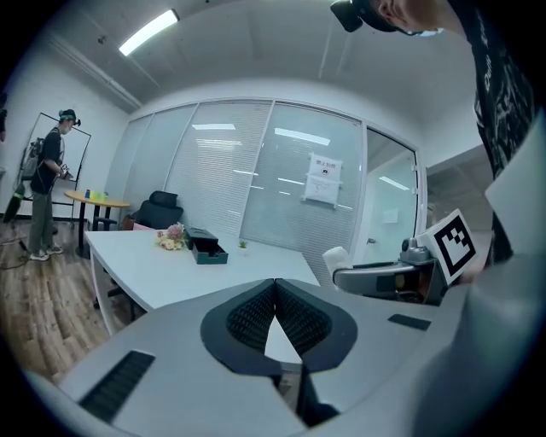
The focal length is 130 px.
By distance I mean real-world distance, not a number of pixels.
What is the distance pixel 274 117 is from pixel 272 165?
2.079ft

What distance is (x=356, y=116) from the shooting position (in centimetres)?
119.4

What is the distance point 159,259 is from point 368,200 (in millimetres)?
1943

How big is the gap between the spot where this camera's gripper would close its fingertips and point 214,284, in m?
0.349

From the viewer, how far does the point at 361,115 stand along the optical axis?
121.0 centimetres

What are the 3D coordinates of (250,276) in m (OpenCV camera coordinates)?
(-0.091, 0.231, 0.476)

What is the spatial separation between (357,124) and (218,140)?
1682 millimetres

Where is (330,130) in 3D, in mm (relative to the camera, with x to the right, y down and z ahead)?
(646, -1001, 1231)

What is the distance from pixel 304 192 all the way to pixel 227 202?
0.776 m

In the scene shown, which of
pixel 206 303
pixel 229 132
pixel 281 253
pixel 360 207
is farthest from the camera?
pixel 229 132

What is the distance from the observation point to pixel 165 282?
27.9 centimetres

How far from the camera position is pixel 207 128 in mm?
1322

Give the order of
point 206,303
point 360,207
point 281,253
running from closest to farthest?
point 206,303 < point 281,253 < point 360,207

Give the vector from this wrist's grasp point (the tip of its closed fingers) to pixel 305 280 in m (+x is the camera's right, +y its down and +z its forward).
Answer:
(0.138, 0.229, 0.433)

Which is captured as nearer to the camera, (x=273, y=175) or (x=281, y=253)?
(x=281, y=253)

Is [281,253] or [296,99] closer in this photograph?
[281,253]

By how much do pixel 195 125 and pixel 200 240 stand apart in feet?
5.444

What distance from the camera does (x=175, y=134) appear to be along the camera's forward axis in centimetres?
136.1

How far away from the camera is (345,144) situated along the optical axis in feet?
3.985

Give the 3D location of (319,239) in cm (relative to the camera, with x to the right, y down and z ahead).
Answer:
(44.2, 20.5, 119.5)

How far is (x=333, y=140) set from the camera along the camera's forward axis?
1.224m

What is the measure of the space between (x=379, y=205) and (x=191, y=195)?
7.521 feet

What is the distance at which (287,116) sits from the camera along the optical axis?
1266 mm

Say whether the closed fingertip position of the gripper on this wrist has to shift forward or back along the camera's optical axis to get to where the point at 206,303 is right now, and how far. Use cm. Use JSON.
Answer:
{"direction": "back", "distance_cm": 4.7}

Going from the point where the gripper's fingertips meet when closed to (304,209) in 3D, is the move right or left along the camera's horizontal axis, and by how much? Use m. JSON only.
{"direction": "right", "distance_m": 0.284}

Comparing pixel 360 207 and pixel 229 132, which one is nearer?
pixel 360 207

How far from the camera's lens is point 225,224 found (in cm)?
124.5
